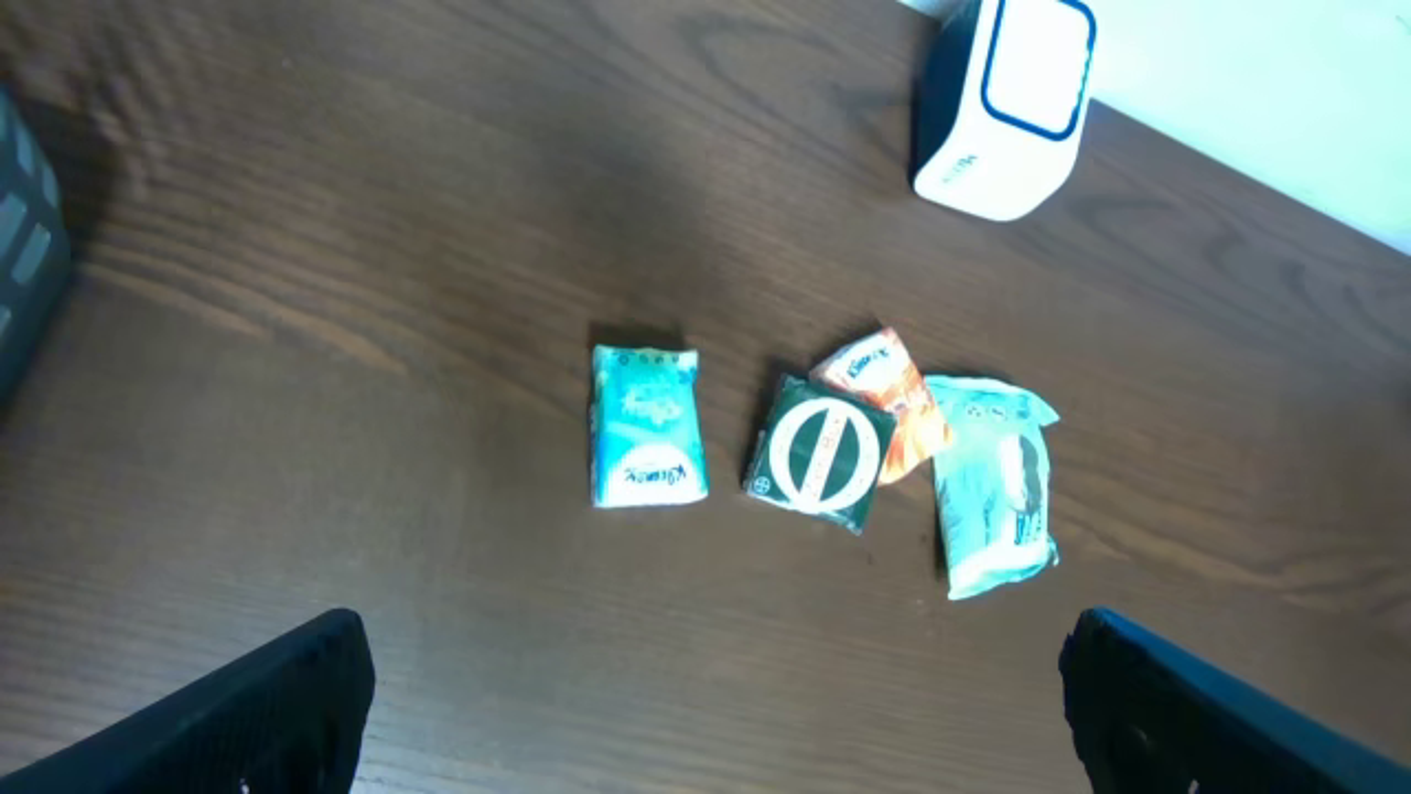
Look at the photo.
(1) Drawing a vertical line through the orange packet at 874,378, how many of the teal packet at 647,424 and the orange packet at 874,378 lie strictly to its right in the picture: none or one?
Solution: None
(2) With pixel x growing to the right, is the x of the teal packet at 647,424 minus the x of the pale teal wrapper positive or negative?
Solution: Negative
